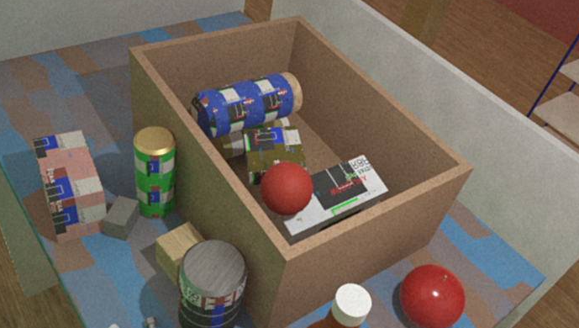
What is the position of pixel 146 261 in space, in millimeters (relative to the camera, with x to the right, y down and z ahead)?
(-188, 128, 679)

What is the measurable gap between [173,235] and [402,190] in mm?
343

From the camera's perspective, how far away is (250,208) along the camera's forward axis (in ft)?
1.805

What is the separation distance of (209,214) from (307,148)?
0.921 ft

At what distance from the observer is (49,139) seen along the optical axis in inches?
27.17

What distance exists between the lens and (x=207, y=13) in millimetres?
1128

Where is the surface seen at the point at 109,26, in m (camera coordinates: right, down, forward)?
(-0.352, -0.270, 1.000)

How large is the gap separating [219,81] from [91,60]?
0.284 metres

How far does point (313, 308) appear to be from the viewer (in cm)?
65.9

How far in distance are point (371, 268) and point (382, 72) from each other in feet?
1.618

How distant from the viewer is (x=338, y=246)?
1.854 ft

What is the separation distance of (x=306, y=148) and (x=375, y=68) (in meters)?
0.291

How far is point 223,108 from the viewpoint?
650mm

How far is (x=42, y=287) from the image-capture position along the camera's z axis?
1393 millimetres

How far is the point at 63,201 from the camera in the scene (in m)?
0.626

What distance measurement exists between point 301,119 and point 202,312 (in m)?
0.457

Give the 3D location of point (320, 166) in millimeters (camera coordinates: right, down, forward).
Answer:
(53, 3, 856)

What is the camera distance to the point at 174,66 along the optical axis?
77.0 centimetres
